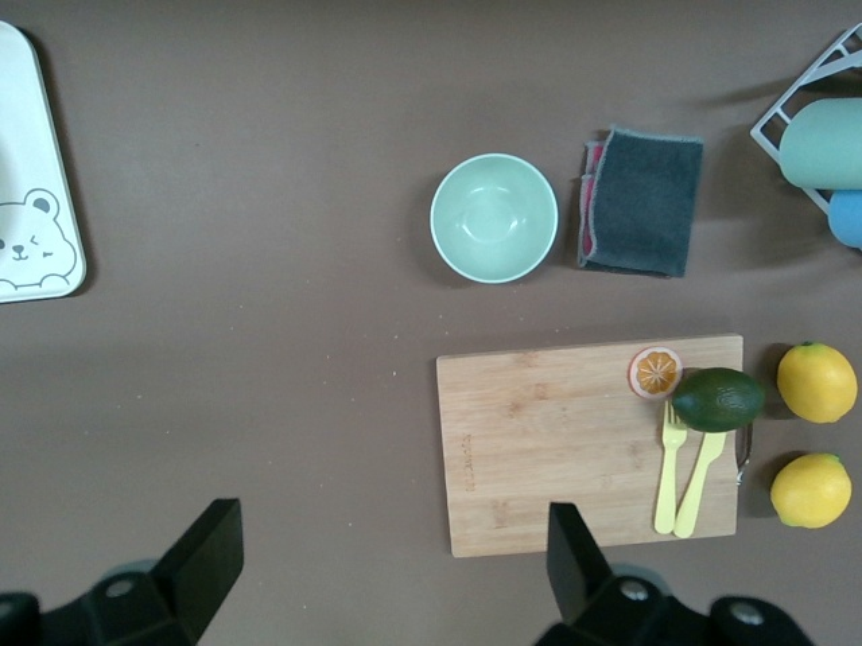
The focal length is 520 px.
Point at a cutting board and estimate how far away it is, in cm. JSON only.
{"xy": [543, 427], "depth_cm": 56.9}
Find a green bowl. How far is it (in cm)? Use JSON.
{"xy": [494, 202], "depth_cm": 52.2}
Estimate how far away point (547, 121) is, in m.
0.524
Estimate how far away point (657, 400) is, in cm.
56.2
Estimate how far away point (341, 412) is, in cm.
58.0
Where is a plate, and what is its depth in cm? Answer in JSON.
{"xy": [41, 238], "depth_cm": 53.9}
